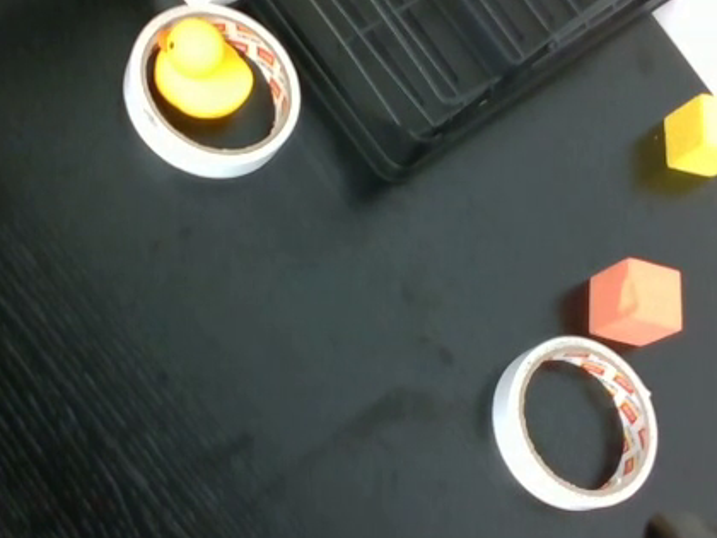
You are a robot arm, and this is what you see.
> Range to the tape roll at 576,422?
approx. 0.580 m
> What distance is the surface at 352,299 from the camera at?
approx. 0.546 m
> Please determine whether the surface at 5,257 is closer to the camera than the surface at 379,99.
yes
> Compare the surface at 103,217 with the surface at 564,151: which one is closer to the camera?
the surface at 103,217
